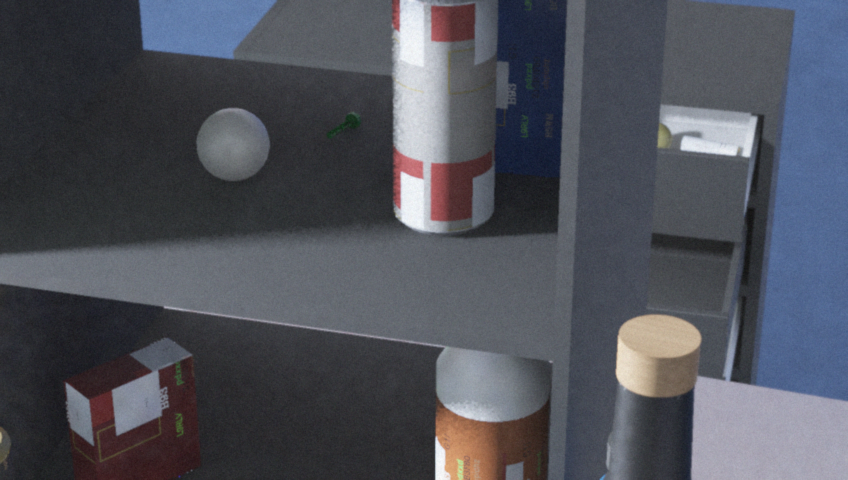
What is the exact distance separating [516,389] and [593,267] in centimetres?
10.6

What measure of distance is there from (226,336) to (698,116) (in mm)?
1232

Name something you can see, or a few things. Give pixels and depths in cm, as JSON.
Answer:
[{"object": "bolt", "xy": [349, 122], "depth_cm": 105.1}, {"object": "box", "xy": [135, 416], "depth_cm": 103.9}]

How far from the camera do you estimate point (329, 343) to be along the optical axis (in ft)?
3.984

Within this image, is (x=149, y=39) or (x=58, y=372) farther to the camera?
(x=149, y=39)

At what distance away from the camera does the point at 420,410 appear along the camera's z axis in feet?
3.753

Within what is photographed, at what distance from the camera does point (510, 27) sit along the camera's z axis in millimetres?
963

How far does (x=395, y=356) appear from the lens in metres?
1.200

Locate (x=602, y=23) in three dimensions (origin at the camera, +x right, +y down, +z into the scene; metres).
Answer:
(0.081, -0.098, 0.815)

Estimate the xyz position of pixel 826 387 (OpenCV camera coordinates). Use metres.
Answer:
(0.606, 0.222, 2.719)

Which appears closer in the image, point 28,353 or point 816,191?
point 28,353

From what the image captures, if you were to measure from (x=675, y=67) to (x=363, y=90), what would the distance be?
3.763ft

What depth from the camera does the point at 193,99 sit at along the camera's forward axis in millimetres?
1094

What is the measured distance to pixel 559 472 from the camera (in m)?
0.878

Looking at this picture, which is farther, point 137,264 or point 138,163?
point 138,163

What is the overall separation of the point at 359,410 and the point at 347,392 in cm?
2.2

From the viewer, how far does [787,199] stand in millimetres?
3261

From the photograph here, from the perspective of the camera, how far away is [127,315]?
1193 millimetres
